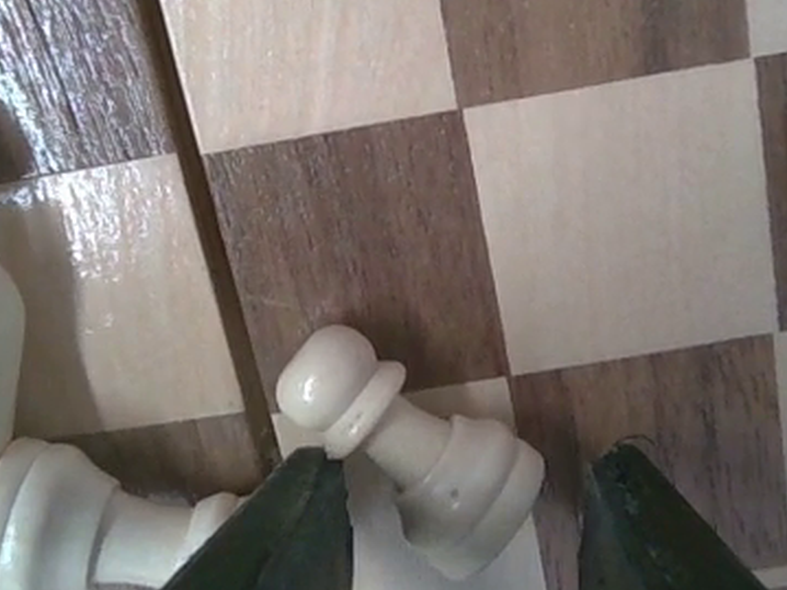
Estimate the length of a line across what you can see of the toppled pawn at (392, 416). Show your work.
True size ≈ 2.9 cm
Edges: (312, 336), (512, 536)
Size in the image = √((512 − 312)² + (536 − 336)²) = 283 px
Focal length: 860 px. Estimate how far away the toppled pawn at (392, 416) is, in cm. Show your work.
Distance from the camera = focal length × true size ÷ size in the image = 860 × 2.9 ÷ 283 = 8.8 cm
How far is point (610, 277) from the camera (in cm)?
9.3
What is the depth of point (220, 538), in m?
0.067
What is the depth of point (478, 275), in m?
0.093
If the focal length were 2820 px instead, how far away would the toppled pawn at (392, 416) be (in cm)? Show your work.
Distance from the camera = focal length × true size ÷ size in the image = 2820 × 2.9 ÷ 283 = 28.9 cm
